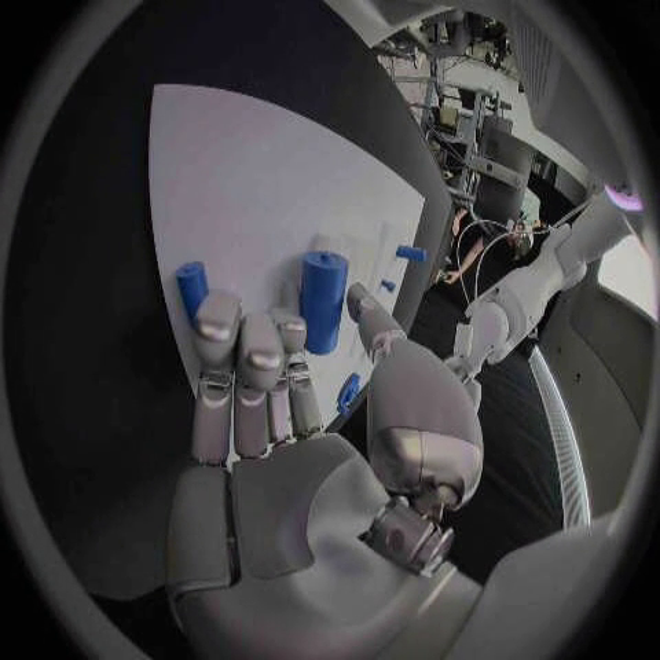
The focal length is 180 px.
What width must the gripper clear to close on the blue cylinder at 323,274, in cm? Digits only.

3.2

